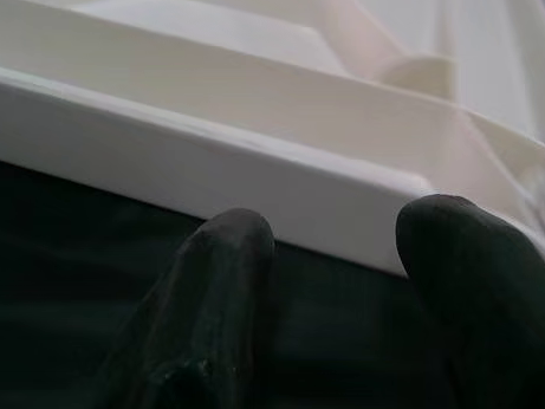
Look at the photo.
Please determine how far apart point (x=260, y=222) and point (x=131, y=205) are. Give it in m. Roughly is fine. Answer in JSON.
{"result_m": 0.06}
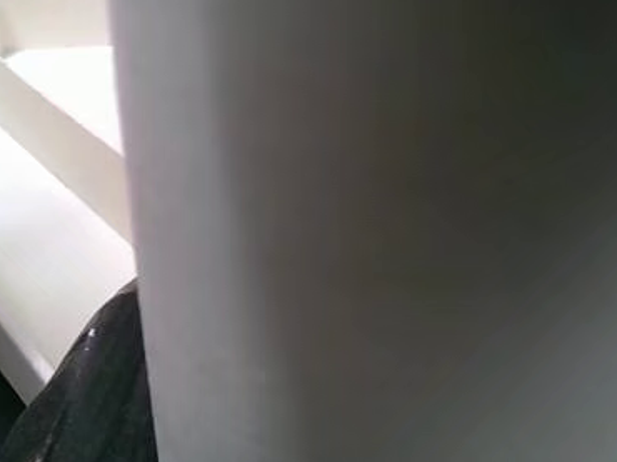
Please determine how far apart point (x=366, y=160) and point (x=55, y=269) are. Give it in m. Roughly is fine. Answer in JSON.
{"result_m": 0.13}
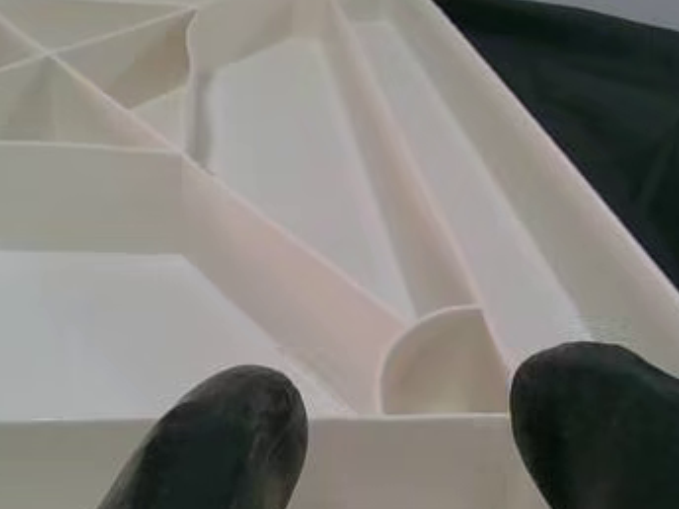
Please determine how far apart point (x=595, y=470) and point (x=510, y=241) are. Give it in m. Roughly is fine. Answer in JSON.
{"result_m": 0.14}
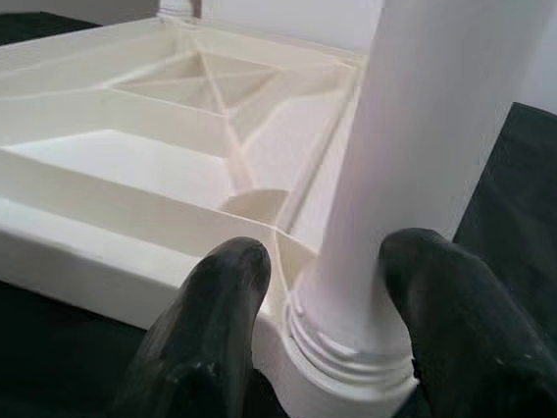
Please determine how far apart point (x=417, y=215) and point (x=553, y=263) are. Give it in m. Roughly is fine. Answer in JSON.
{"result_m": 0.16}
